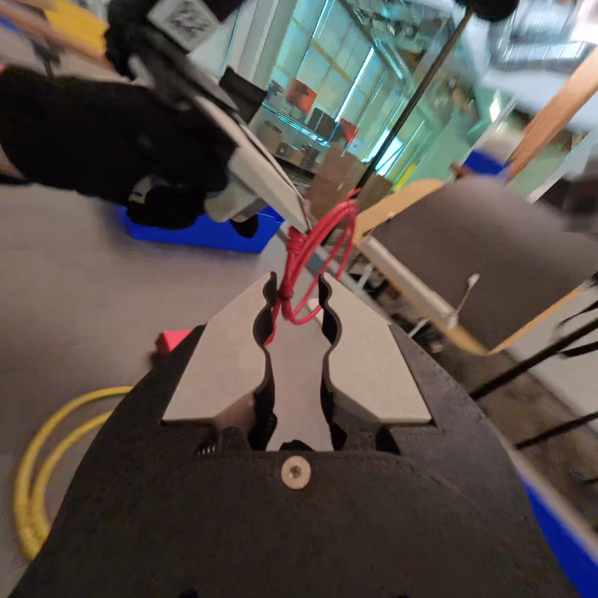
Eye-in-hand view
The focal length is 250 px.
Pixel column 69, row 69 lies at roughly 1.02 m from the camera.
The camera is separated from pixel column 595, row 131 by 2.66 m.
From the lens, pixel column 73, row 6 is about 1.23 m away.
